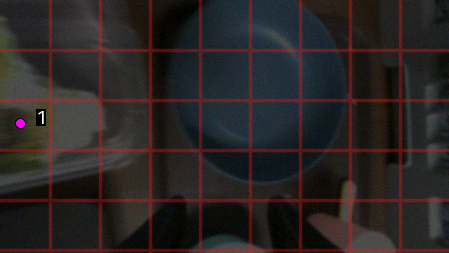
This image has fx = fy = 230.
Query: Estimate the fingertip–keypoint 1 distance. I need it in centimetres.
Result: 17.0
